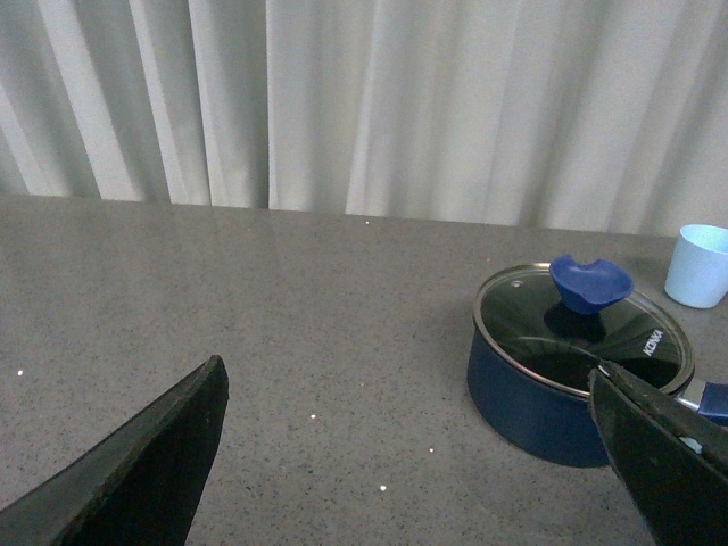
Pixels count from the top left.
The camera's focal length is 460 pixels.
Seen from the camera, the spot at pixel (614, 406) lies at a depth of 9 cm.
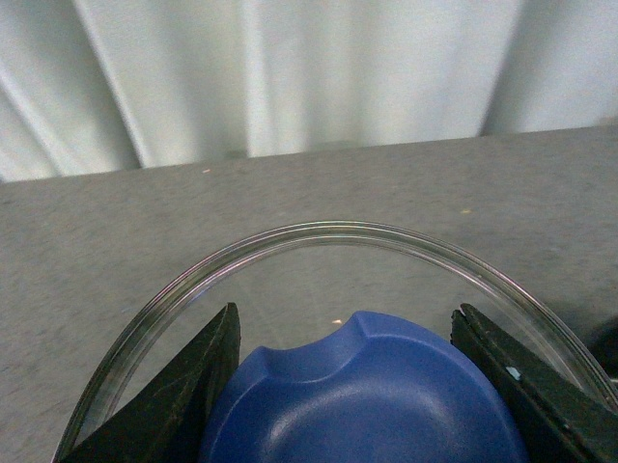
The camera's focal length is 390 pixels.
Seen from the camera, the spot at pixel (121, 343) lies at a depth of 12 cm.
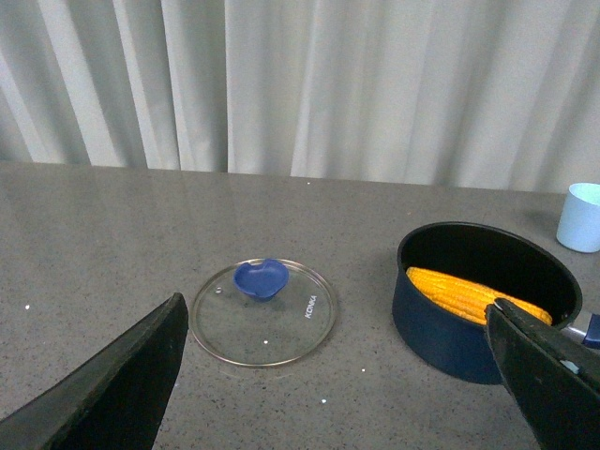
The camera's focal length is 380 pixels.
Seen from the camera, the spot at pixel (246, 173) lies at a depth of 77 cm.
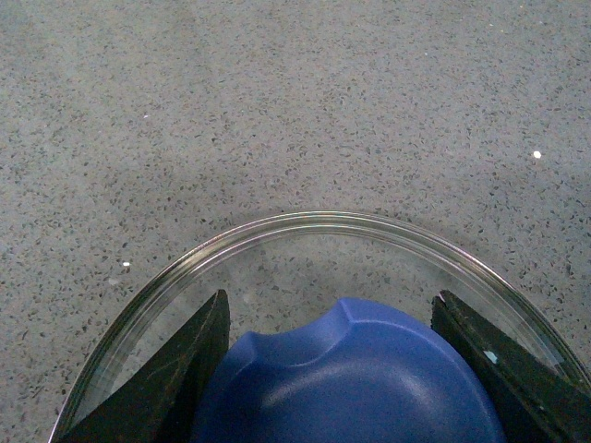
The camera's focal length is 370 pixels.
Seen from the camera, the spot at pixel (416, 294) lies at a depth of 15 cm.
